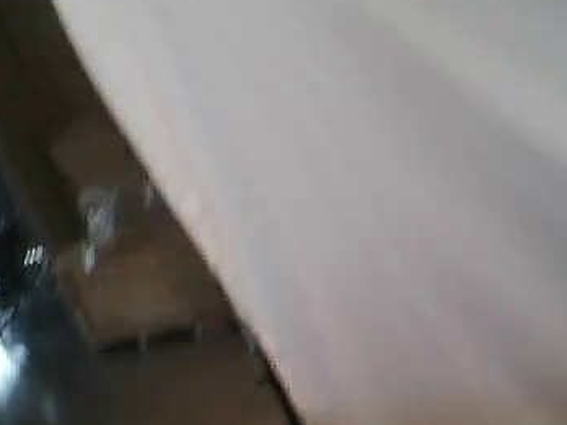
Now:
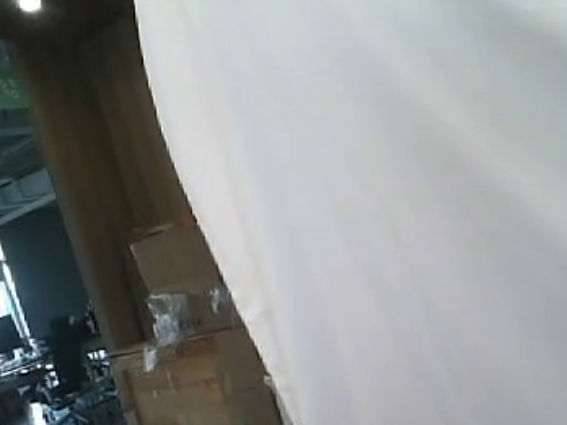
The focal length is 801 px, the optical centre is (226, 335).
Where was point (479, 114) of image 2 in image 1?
out of view
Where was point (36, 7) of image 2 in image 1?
out of view
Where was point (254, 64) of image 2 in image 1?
out of view
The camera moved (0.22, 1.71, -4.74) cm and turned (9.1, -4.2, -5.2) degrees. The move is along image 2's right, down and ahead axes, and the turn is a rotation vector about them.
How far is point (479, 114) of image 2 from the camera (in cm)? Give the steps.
In image 1: out of view, so can't triangulate
Depth ≈ 103.1 cm
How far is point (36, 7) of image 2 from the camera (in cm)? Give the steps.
In image 1: out of view, so can't triangulate
Depth ≈ 413.5 cm
